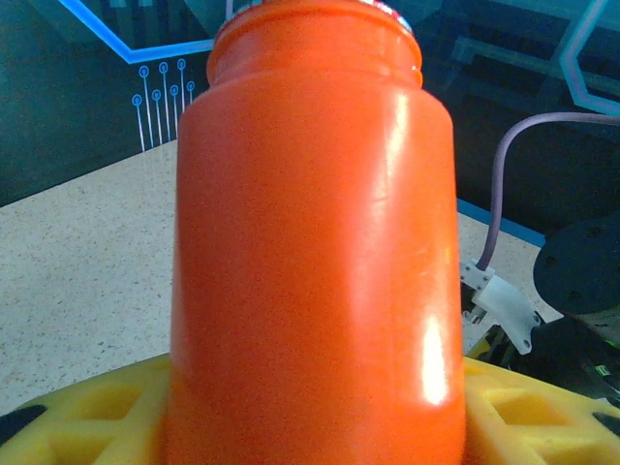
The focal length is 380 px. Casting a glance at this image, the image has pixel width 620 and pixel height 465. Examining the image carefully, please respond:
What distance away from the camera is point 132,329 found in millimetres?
363

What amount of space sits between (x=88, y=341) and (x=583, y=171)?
2.248 feet

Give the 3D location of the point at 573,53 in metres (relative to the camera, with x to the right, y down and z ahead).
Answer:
(0.359, -0.242, 0.507)

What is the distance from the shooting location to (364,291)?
0.163ft

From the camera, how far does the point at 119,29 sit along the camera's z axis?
49.9 centimetres

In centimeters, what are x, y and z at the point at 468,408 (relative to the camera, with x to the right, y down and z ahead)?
(2.5, 2.8, 5.9)

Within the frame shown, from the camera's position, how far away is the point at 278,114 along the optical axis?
50 mm

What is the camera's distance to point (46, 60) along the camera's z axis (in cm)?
44.0

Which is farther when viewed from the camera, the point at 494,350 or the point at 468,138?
the point at 468,138

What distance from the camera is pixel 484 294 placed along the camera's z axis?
0.942ft

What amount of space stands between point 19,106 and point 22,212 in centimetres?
12.7

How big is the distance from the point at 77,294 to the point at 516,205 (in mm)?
654

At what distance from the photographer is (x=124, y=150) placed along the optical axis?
58.8cm

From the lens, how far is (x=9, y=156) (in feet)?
1.475

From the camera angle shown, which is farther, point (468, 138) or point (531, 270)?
point (468, 138)

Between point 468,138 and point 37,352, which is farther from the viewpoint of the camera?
point 468,138

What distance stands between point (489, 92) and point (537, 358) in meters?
0.457

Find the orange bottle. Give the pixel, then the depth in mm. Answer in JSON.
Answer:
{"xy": [310, 243], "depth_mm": 49}
